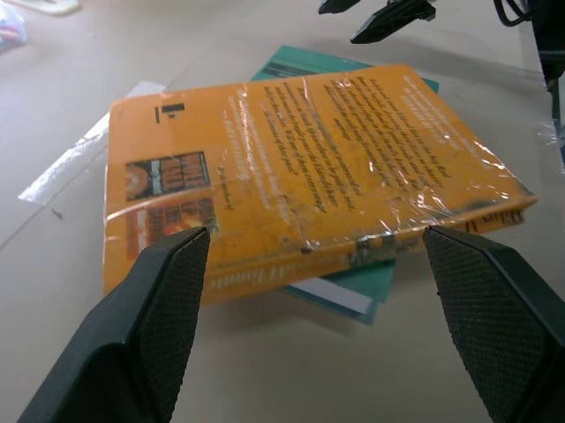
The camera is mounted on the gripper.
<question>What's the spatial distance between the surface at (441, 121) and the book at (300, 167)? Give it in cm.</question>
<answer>~11cm.</answer>
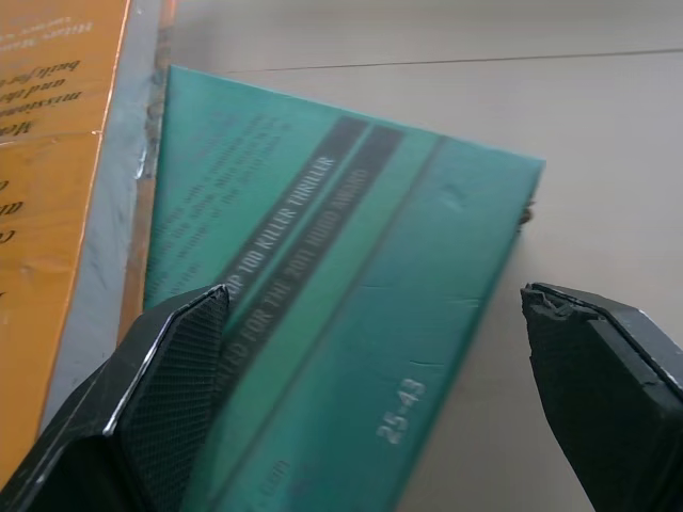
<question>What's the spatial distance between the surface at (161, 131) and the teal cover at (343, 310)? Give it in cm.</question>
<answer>~9cm.</answer>
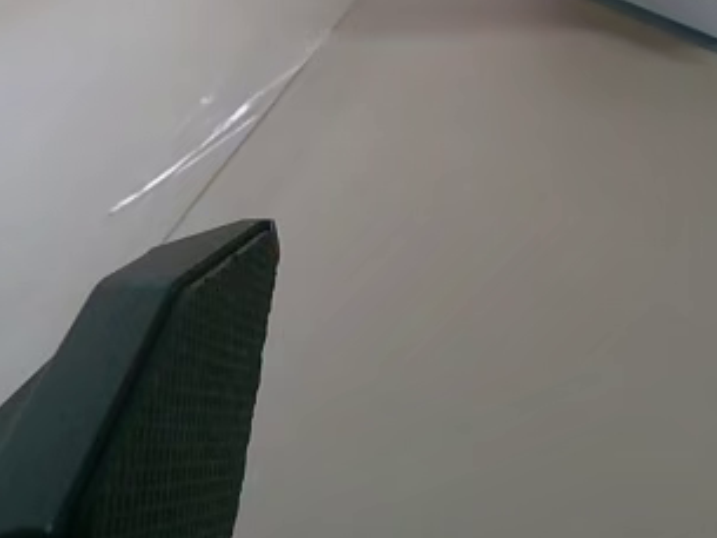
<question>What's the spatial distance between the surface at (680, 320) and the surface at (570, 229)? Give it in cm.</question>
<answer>~4cm.</answer>
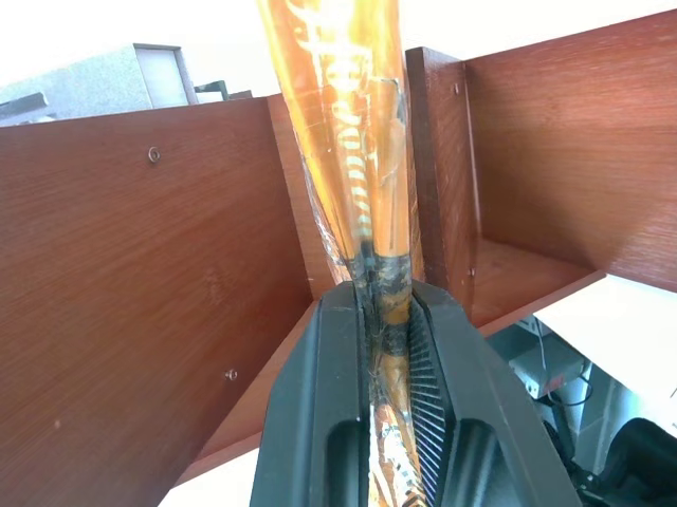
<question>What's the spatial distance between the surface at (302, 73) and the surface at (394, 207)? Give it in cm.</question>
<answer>~3cm.</answer>
